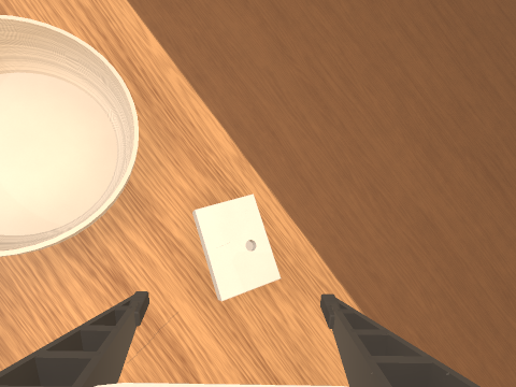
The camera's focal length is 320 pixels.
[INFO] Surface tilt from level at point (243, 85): 0°
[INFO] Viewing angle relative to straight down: 25°
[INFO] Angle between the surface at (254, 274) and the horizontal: 0°
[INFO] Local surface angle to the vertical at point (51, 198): 90°
